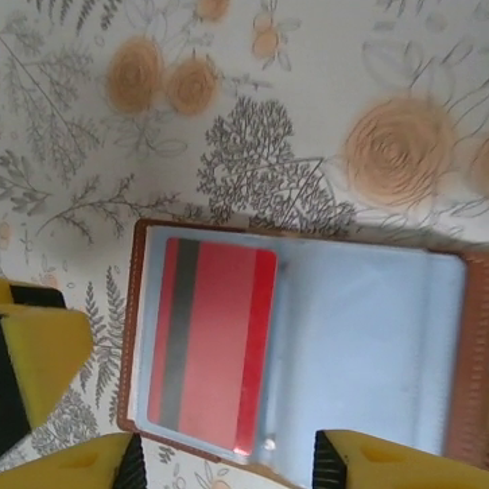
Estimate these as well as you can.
Is the red card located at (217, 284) positioned less than 8 cm from the arm's fingertips? Write 1 for yes and 0 for no. -> 0
